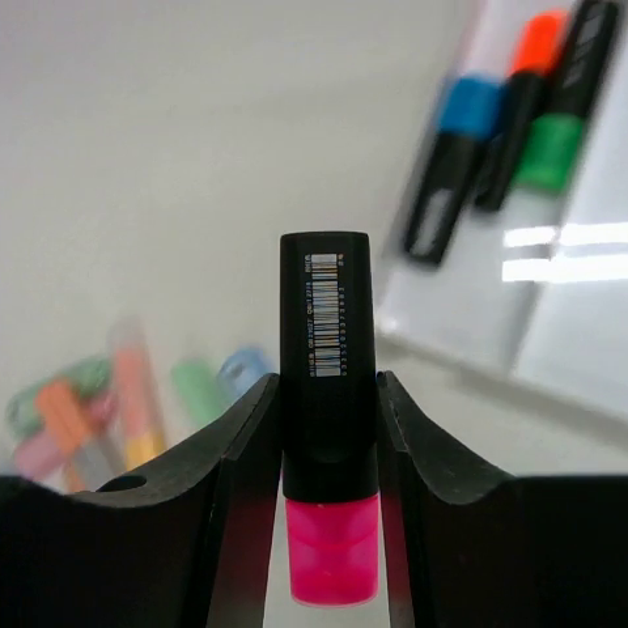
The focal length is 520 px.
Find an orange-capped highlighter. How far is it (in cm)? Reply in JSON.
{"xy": [132, 372], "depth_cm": 32.5}
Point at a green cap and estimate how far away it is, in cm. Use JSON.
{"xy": [558, 134], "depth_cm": 25.6}
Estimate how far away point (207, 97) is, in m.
0.343
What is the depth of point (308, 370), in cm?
13.2
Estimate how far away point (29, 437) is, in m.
0.337
